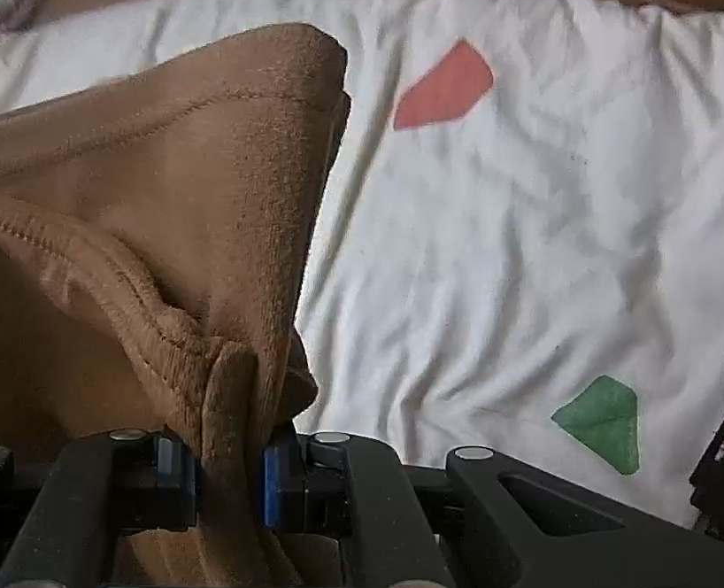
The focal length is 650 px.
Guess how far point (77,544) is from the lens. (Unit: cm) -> 6.3 centimeters
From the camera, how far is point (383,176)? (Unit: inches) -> 16.5 inches
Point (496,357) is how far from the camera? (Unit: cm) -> 35.9 centimeters
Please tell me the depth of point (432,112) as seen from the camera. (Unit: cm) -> 42.8 centimeters
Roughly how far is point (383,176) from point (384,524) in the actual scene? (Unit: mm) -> 360 millimeters
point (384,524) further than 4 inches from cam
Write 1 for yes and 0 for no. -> 0
